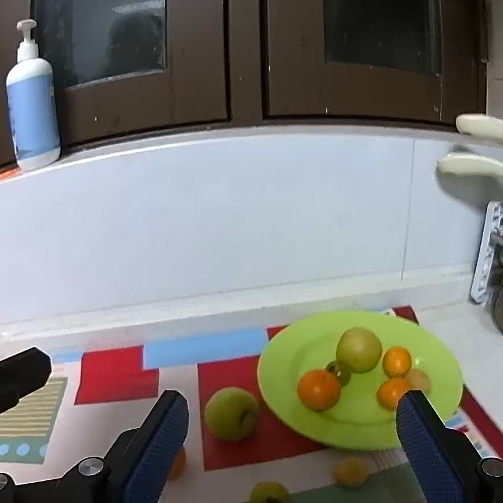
If something were placed exactly halfway between the small green fruit at 230,415 and the larger yellow-green fruit at 359,347, would it appear to the left of the small green fruit at 230,415?
Answer:
No
Quick one: tapping the small green fruit at 230,415 to move it farther from the larger yellow-green fruit at 359,347. left or right side, as seen in the image?
Answer:
Right
